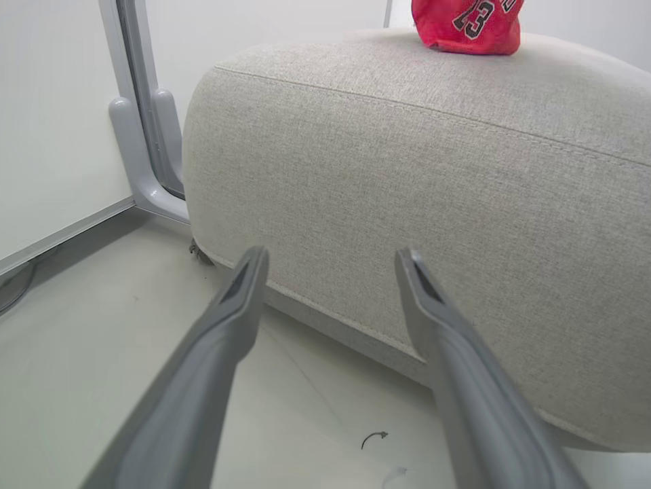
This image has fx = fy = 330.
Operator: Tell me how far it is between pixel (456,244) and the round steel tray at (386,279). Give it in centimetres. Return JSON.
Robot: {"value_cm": null}
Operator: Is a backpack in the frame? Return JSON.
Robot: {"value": false}
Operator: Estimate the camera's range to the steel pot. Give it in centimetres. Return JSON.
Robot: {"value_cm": null}
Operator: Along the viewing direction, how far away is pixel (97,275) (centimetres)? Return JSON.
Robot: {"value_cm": 55.3}
